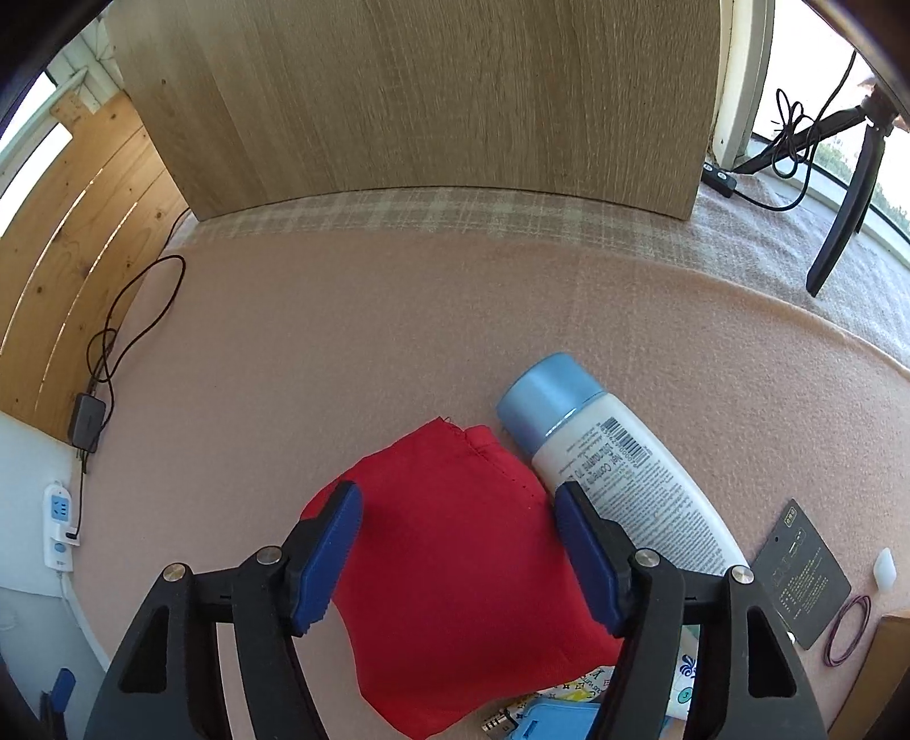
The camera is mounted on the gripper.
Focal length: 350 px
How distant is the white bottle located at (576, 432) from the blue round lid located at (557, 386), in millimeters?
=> 21 mm
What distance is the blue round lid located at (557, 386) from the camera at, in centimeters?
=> 13.7 cm
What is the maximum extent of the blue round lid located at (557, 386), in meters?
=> 0.041 m
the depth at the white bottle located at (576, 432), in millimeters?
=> 125 mm
